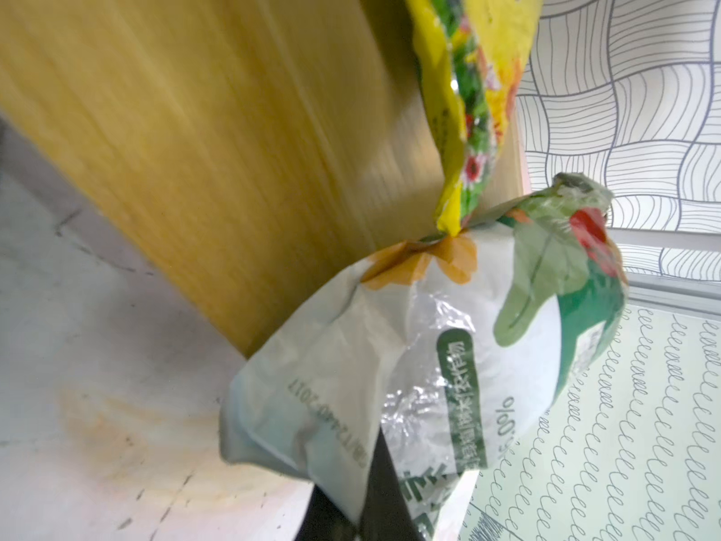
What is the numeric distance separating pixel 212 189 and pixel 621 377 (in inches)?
20.46

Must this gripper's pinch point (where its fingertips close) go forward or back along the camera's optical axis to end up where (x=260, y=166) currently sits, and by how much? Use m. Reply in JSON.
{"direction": "back", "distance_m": 0.019}

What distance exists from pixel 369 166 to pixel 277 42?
1.72 inches

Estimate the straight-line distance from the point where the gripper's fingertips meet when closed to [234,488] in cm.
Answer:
6.7

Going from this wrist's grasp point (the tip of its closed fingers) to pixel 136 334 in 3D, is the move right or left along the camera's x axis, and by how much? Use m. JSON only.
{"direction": "left", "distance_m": 0.067}

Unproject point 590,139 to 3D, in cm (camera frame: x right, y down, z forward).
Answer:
(23.2, -12.4, 31.1)

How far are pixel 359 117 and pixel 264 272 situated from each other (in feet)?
0.186

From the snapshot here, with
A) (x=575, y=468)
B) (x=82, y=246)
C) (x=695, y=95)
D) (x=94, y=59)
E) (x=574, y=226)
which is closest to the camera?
(x=94, y=59)

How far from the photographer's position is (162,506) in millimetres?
104

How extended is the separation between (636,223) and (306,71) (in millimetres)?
448

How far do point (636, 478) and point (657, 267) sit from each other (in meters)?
0.243

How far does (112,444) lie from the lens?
0.091 metres

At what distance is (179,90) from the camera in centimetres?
6.1

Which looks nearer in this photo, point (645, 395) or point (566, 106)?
point (566, 106)

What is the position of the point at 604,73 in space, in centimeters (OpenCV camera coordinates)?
(21.0, -15.9, 26.4)

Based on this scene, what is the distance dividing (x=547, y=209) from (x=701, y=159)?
30.5cm

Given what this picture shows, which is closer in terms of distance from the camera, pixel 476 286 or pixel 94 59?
pixel 94 59

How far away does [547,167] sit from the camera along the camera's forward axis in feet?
1.169

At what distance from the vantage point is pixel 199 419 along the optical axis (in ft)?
0.360

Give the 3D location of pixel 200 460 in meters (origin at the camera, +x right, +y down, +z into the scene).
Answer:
(-0.060, 0.066, 0.112)

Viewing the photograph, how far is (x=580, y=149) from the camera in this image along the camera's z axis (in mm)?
324

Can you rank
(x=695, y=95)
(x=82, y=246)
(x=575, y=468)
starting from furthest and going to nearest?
(x=575, y=468) → (x=695, y=95) → (x=82, y=246)

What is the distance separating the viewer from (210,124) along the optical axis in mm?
67

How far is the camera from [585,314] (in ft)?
0.325

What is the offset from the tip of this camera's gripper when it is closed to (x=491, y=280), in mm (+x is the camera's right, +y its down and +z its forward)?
(40, -46, -7)

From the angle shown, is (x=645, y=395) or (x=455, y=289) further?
(x=645, y=395)

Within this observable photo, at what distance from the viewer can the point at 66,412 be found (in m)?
0.082
